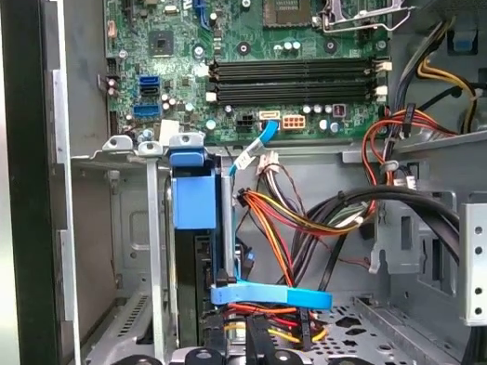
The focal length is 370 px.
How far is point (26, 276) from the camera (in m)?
0.172
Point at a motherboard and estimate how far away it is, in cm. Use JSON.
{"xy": [219, 54], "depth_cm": 32.2}
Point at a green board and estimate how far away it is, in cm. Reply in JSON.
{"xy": [182, 72], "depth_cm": 32.3}
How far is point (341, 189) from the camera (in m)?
0.336
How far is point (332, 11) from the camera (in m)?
0.311
